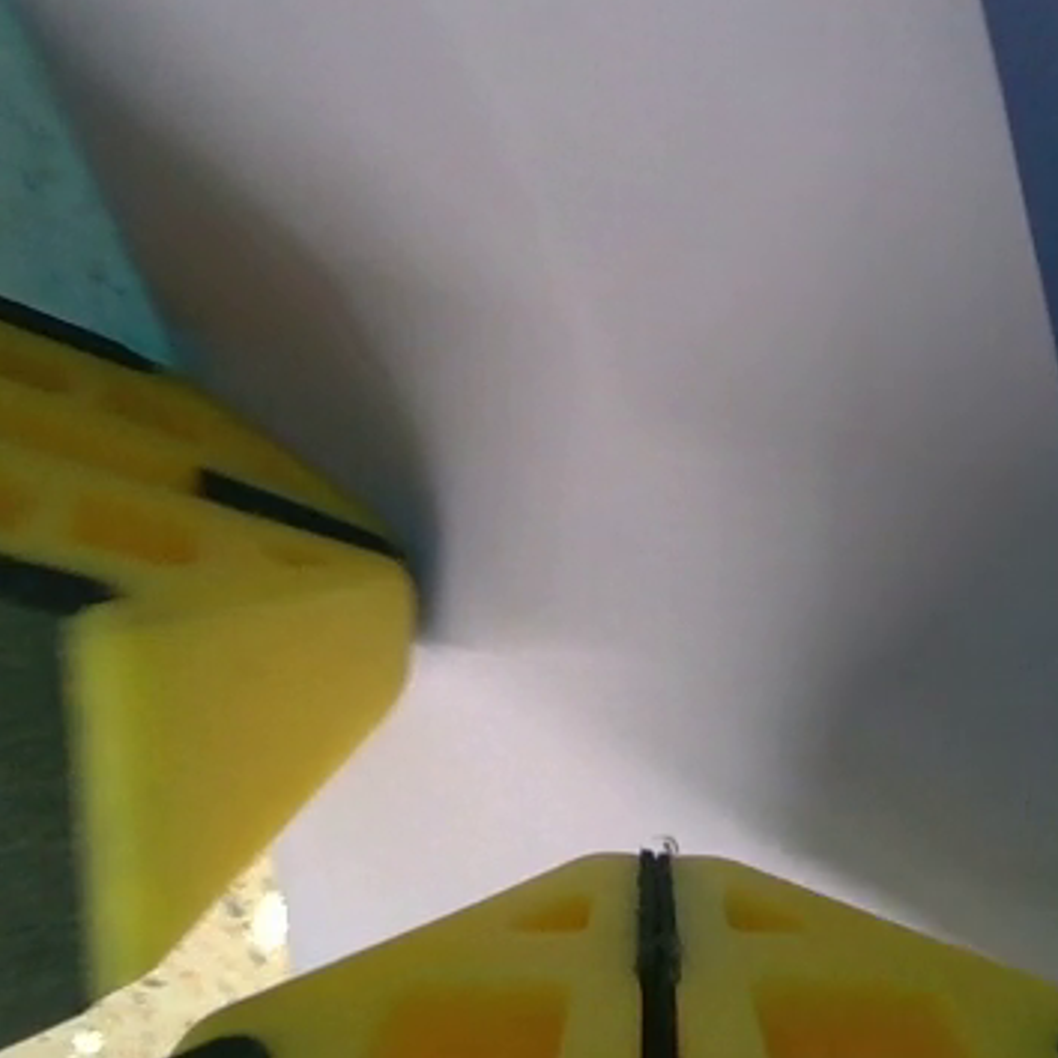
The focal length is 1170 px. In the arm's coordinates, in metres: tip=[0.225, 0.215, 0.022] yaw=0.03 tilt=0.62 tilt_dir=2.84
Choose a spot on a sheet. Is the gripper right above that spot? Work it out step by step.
Sheet: at (667, 288)
Going straight down, the gripper lands at: (747, 829)
Error right in the image ≈ -0.008 m
Error up in the image ≈ 0.048 m
Image right, in the arm's axes = (cos(yaw), sin(yaw)) = (cos(0.03), sin(0.03)) = (1.000, 0.030)
Image up, in the arm's axes = (-sin(yaw), cos(yaw)) = (-0.030, 1.000)
Move = error right · image right + error up · image up = -0.008 · (1.000, 0.030) + 0.048 · (-0.030, 1.000) = (-0.009, 0.048) m
Goal = tip + move = (0.225, 0.215) + (-0.009, 0.048) = (0.216, 0.263) m
Length of the move = √((-0.009)² + 0.048²) = 0.049 m
Lined up (within 0.02 m)? 0.049 ≥ 0.02, so no
